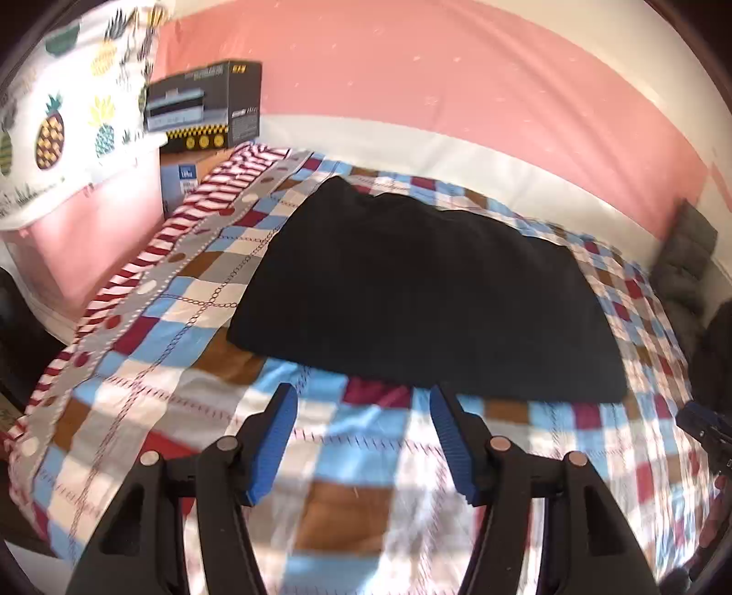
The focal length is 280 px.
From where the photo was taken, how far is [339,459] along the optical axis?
0.221m

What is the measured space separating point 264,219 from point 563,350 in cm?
51.9

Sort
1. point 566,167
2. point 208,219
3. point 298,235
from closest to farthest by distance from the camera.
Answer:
point 298,235 < point 208,219 < point 566,167

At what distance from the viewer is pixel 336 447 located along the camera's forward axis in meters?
0.229

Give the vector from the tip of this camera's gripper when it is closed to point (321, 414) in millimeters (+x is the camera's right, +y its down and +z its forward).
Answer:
(-36, 59, 119)

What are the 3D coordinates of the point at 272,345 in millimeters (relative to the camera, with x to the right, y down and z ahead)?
(-87, 31, 268)

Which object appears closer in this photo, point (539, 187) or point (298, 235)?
point (298, 235)

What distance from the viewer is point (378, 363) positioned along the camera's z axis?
279 millimetres

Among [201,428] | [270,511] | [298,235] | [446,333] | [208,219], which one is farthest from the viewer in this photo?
[208,219]

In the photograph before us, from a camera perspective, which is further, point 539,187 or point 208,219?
point 539,187

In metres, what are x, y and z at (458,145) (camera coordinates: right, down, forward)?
(0.267, -0.464, 0.643)

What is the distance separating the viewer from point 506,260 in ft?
1.193

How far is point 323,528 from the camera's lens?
0.565 ft

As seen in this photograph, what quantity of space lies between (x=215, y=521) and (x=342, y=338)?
0.773 ft

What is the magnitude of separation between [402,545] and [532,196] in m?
0.893

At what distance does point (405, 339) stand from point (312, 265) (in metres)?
0.132

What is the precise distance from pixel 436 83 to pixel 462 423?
2.620 feet

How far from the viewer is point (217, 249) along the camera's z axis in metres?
0.392

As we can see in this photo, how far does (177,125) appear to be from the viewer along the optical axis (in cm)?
52.6

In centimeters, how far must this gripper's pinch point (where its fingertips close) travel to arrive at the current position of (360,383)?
15.8

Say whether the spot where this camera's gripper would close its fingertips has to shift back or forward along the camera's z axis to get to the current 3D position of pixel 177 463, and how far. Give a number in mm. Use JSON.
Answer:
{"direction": "back", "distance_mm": 68}

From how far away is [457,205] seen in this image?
637 millimetres

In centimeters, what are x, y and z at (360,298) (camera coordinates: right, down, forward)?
(-0.1, -1.7, 29.9)

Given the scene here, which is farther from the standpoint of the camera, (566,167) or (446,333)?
(566,167)

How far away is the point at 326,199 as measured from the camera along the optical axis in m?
0.385

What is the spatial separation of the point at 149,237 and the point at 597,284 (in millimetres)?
1150

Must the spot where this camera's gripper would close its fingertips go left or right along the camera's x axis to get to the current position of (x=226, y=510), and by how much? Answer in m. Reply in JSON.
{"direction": "left", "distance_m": 0.030}
